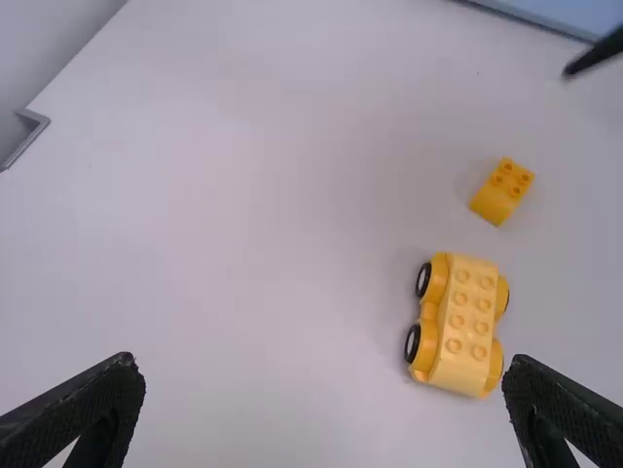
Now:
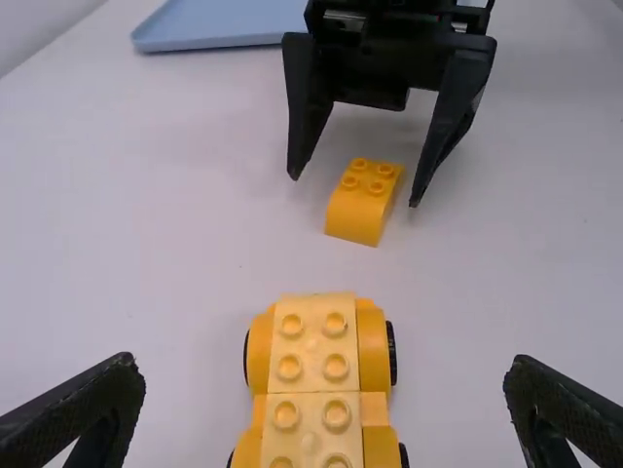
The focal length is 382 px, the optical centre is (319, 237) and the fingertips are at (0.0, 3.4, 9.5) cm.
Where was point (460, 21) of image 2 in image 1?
out of view
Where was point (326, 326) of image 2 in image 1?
[483, 282]
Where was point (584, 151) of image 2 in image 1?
out of view
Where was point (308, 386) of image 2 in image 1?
[469, 310]
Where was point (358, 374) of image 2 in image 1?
[494, 310]
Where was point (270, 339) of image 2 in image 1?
[447, 278]
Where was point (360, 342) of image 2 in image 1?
[496, 295]
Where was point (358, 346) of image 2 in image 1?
[496, 297]
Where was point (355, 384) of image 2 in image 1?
[493, 315]
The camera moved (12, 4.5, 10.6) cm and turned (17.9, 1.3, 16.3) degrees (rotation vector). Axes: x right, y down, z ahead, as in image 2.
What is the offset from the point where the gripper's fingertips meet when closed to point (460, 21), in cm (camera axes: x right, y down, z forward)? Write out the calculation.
In image 1: out of view, so can't triangulate
Estimated depth ≈ 20.0 cm
Right of the camera ≈ 7.5 cm
Down from the camera ≈ -11.5 cm
From the fingertips = (right, down, depth) - fingertips = (7.5, -11.5, 20.0) - (0.0, 3.4, 9.5) = (7.5, -14.9, 10.5) cm
Between the fingers? no
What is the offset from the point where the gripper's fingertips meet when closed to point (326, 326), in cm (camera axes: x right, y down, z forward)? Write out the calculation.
In image 1: (483, 282)
Lens distortion: small
Without the rotation = (483, 282) rotated by (-17.9, -1.3, -16.3) degrees = (508, 357)
Disparity in x = 508 - 326 = 182 px
Pixels from centre = 508 - 319 = 189 px
Depth = (focal length × move right - pixels from centre × move ahead) / disparity = (382 × 12 - 189 × 10.6) / 182 = (4584 - 2003.4) / 182 = 2580.6 / 182 = 14.2 cm
Right of the camera = (x - centre x) × depth / focal length = (326 - 319) × 14.2 / 382 = 0.3 cm
Down from the camera = (y - centre y) × depth / focal length = (326 - 237) × 14.2 / 382 = 3.3 cm
From the fingertips = (right, down, depth) - fingertips = (0.3, 3.3, 14.2) - (0.0, 3.4, 9.5) = (0.3, -0.1, 4.7) cm
Between the fingers? no
